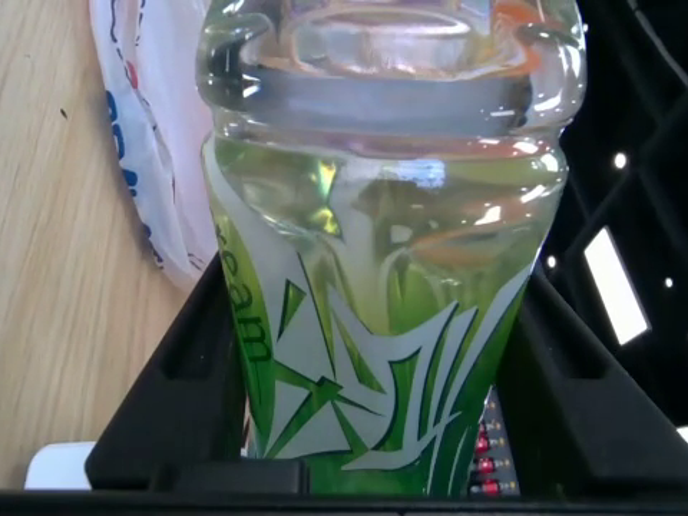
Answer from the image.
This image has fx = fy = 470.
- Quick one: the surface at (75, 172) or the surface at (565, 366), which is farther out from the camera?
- the surface at (75, 172)
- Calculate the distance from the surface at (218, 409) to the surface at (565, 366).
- 6.1cm
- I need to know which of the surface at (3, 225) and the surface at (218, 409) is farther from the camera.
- the surface at (3, 225)
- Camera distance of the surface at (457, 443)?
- 9.2cm
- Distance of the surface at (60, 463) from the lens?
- 14.4cm
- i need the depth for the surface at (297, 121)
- 7.2cm
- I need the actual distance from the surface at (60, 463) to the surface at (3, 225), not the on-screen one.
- 8.1cm
